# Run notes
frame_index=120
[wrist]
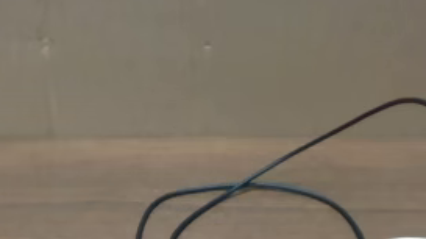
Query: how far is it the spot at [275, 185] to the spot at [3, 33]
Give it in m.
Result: 0.358 metres.
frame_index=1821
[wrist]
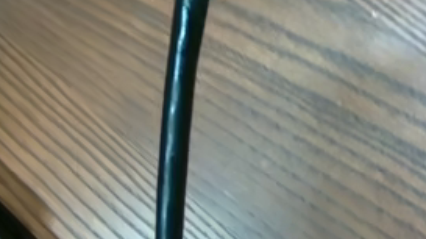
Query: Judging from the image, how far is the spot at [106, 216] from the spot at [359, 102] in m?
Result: 0.145 metres.
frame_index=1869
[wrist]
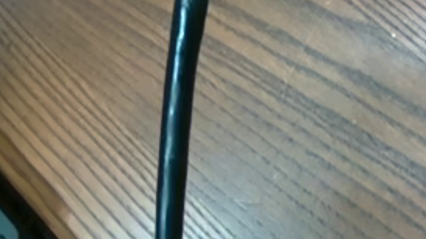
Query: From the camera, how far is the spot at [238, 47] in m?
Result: 0.256 metres.
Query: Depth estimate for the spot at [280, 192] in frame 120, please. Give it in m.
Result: 0.508 metres.
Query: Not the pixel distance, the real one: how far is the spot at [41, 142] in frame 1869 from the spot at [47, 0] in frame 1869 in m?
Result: 0.084 metres.
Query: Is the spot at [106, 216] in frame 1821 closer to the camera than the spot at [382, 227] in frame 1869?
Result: No.
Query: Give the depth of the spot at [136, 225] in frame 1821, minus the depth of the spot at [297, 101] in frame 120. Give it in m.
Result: -0.355 metres.
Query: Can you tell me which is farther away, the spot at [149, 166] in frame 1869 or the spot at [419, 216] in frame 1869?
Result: The spot at [149, 166] in frame 1869.
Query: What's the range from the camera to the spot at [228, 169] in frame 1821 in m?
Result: 0.253 metres.
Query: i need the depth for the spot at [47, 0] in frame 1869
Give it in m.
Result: 0.296 metres.
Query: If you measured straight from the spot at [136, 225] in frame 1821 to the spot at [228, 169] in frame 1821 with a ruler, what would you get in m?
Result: 0.061 metres.
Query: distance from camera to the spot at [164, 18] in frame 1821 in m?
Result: 0.259 metres.
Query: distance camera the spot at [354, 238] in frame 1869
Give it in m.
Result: 0.239 metres.
